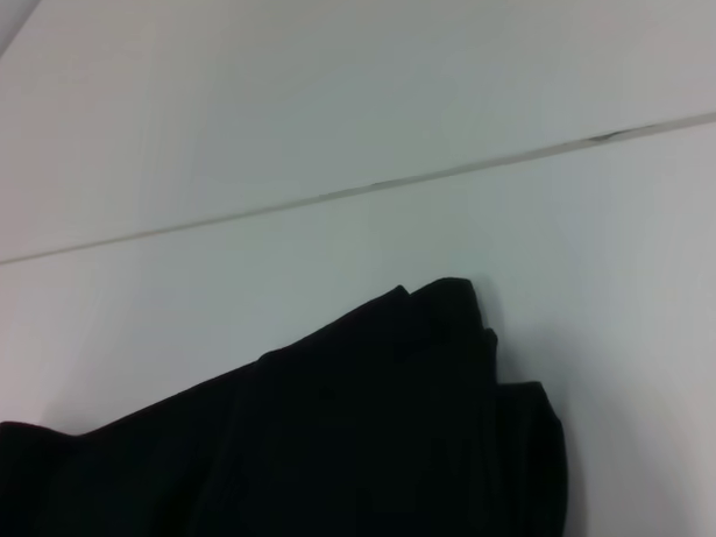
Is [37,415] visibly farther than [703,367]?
Yes

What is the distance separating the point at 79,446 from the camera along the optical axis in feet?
1.160

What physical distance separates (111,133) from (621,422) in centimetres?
46.5

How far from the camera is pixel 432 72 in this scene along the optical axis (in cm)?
39.7

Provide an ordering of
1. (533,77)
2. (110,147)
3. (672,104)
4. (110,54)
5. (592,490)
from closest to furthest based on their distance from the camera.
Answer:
1. (592,490)
2. (672,104)
3. (533,77)
4. (110,147)
5. (110,54)

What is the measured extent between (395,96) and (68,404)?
249mm

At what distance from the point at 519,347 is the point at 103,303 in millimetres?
270

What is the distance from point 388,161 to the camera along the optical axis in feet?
1.215

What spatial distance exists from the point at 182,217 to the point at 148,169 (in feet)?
0.259

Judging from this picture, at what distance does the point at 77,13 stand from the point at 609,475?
775mm

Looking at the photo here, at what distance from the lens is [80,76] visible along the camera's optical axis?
26.57 inches

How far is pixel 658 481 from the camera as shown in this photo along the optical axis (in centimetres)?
21.6

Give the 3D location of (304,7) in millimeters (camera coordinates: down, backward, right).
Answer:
(-192, -524, -39)

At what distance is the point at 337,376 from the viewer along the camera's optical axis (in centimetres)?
28.3

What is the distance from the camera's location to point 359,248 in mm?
343

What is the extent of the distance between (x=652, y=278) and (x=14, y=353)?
37.7 cm

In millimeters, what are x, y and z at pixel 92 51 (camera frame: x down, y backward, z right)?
(-212, -699, -259)

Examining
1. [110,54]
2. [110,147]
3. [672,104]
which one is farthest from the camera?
[110,54]

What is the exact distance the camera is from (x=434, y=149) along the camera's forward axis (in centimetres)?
35.7

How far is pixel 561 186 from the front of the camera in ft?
0.990

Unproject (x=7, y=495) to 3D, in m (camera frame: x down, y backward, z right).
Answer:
(0.109, -0.342, -0.168)

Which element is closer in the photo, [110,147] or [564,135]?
[564,135]

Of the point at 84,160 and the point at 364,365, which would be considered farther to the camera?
the point at 84,160
